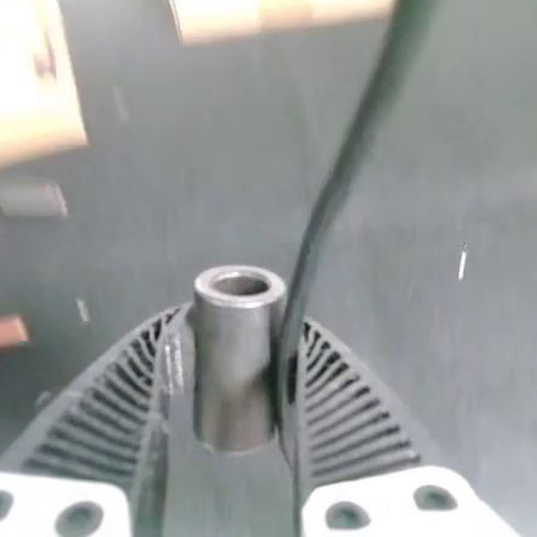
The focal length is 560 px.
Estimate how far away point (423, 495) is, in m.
0.078
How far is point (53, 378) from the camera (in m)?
0.300
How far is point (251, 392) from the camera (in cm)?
11.9
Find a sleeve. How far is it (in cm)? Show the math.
Position in the image: (234, 367)
Opposite edges: (223, 452), (242, 265)
Size in pixels = sqrt((242 - 223)^2 + (452 - 265)^2) = 188 px
True size ≈ 4.2 cm
Distance = focal length * true size / size in pixels = 560 * 4.2 / 188 = 12.5 cm
